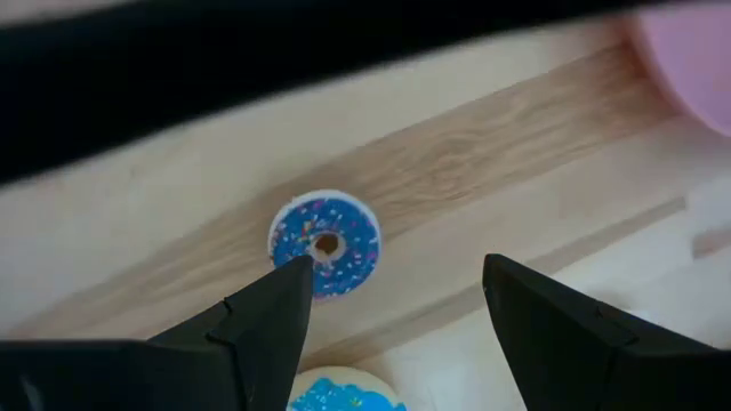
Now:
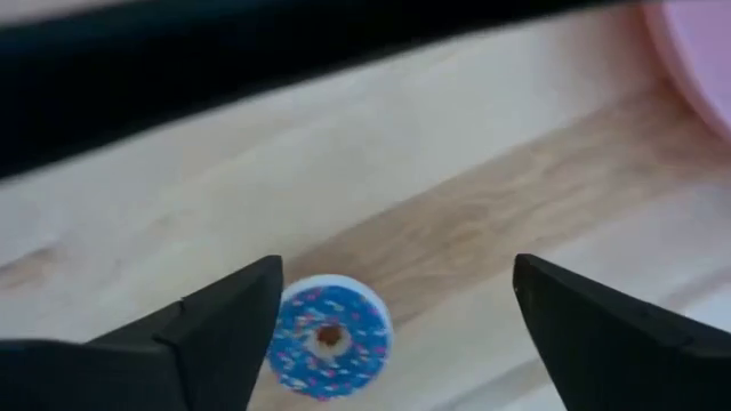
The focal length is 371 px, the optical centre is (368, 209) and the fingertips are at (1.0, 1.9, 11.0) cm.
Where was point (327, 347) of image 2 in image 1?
[325, 254]
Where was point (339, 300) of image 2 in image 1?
[339, 210]
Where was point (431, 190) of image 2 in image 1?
[421, 124]
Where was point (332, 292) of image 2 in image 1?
[333, 204]
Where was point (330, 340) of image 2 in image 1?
[328, 250]
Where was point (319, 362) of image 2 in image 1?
[318, 264]
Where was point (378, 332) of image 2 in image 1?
[371, 240]
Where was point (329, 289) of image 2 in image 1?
[330, 201]
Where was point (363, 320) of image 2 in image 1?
[358, 228]
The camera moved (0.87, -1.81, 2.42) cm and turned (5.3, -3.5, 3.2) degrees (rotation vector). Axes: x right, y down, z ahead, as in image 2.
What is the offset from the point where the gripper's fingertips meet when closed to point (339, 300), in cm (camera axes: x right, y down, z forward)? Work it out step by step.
Same point in image 1: (339, 210)
Lens distortion: small
Corrected for the turn = (339, 210) rotated by (-5.3, 3.5, -3.2) degrees = (363, 245)
Parallax in y = 245 - 300 = -55 px
Pixels from centre = 245 - 209 = 36 px
Depth = (focal length × move down - pixels from centre × move ahead) / parallax = (371 × (-1.81) - 36 × 2.42) / (-55) = (-671.51 - 87.12) / (-55) = -758.63 / (-55) = 13.8 cm
Right of the camera = (x - centre x) × depth / focal length = (339 - 368) × 13.8 / 371 = -1.1 cm
Down from the camera = (y - centre y) × depth / focal length = (300 - 209) × 13.8 / 371 = 3.4 cm
Offset = (right, down, depth) - fingertips = (-1.1, 3.4, 13.8) - (1.0, 1.9, 11.0) = (-2.1, 1.5, 2.8) cm
Between the fingers? no
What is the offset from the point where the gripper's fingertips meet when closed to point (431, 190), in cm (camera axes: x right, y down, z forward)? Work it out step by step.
Same point in image 1: (421, 124)
Lens distortion: small
Corrected for the turn = (421, 124) rotated by (-5.3, 3.5, -3.2) degrees = (439, 155)
Parallax in y = 155 - 190 = -35 px
Pixels from centre = 155 - 209 = -54 px
Depth = (focal length × move down - pixels from centre × move ahead) / parallax = (371 × (-1.81) - (-54) × 2.42) / (-35) = (-671.51 - (-130.68)) / (-35) = -540.83 / (-35) = 15.5 cm
Right of the camera = (x - centre x) × depth / focal length = (431 - 368) × 15.5 / 371 = 2.6 cm
Down from the camera = (y - centre y) × depth / focal length = (190 - 209) × 15.5 / 371 = -0.8 cm
Offset = (right, down, depth) - fingertips = (2.6, -0.8, 15.5) - (1.0, 1.9, 11.0) = (1.6, -2.7, 4.5) cm
Between the fingers? no
